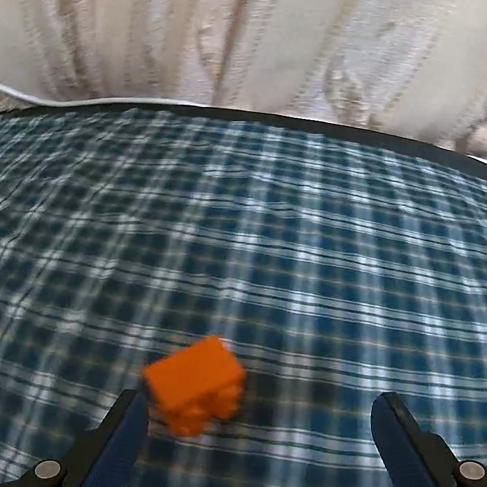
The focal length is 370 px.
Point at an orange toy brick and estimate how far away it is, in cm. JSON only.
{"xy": [195, 386], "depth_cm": 12.5}
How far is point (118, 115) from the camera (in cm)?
33.1
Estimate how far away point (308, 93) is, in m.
0.34
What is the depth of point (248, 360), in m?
0.17
